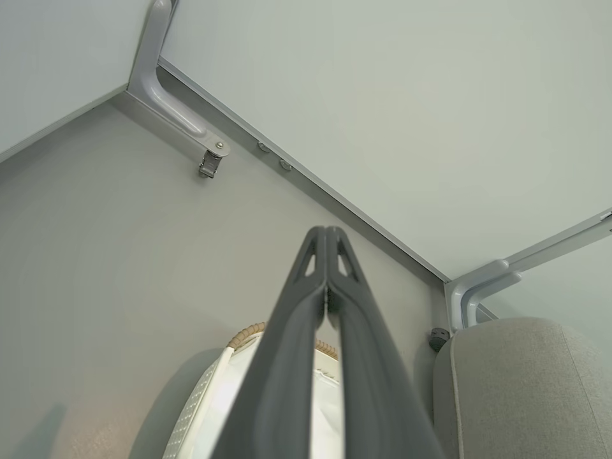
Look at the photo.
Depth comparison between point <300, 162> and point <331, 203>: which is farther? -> It would be point <331, 203>.
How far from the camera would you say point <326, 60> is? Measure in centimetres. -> About 56.4 centimeters from the camera.
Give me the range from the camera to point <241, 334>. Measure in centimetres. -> That's 37.3 centimeters.
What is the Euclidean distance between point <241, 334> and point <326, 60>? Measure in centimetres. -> Somewhere around 49.0 centimeters.
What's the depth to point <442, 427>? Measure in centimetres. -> 59.8 centimeters.
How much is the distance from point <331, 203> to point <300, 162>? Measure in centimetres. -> I get 17.9 centimeters.
